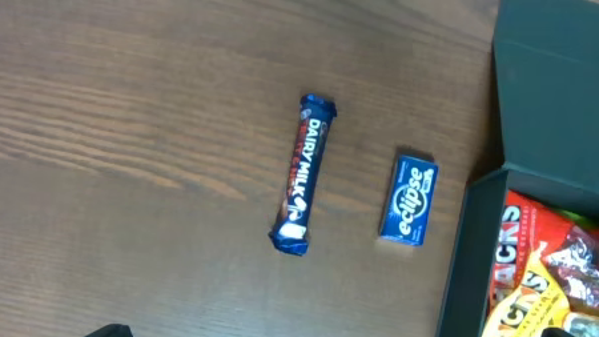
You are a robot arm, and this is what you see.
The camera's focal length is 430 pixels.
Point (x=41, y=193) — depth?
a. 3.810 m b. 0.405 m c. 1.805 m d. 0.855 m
b
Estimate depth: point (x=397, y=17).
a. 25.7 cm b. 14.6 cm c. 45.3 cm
c
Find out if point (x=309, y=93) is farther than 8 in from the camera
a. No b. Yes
b
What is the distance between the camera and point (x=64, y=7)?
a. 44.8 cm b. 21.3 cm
a
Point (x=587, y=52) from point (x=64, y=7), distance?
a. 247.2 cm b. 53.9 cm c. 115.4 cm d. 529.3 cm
b
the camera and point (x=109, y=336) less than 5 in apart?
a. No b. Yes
b
